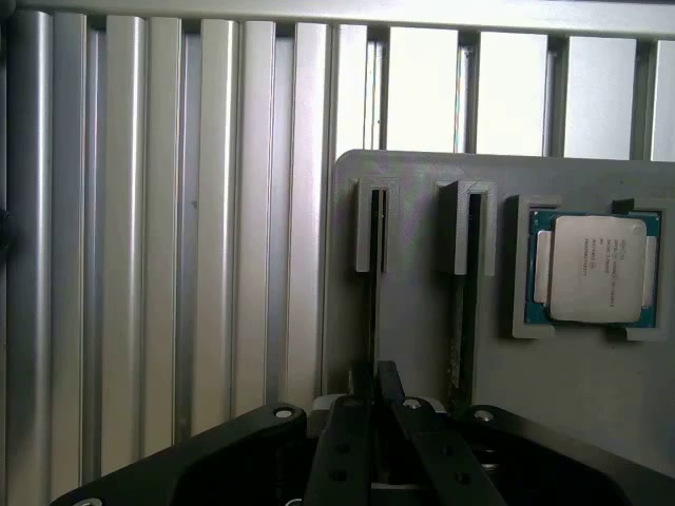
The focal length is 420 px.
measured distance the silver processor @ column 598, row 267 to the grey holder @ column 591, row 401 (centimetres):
6
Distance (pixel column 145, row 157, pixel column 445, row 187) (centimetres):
13
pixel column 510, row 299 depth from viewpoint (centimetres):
17
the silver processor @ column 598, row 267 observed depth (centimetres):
16
